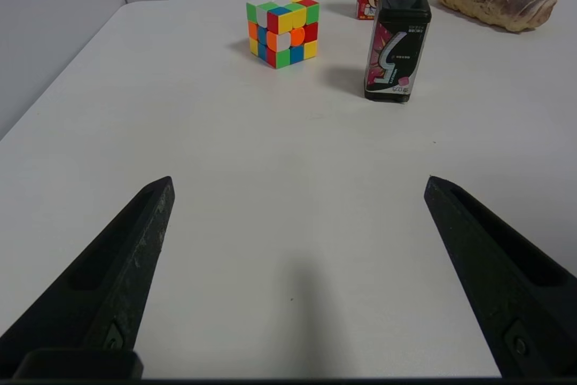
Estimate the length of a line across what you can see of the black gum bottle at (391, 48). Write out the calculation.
Actual size ~ 4.1 cm
Edge pixels: (370, 45), (421, 53)
Apparent size = sqrt((421 - 370)**2 + (53 - 45)**2) = 52 px
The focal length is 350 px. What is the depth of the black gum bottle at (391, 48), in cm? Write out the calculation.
Distance = focal length * actual size / apparent size = 350 * 4.1 / 52 = 27.6 cm
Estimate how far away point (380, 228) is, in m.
0.216
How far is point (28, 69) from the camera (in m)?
0.342
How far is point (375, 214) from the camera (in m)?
0.224
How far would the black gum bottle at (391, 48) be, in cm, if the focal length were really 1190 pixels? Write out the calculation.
Distance = focal length * actual size / apparent size = 1190 * 4.1 / 52 = 93.8 cm
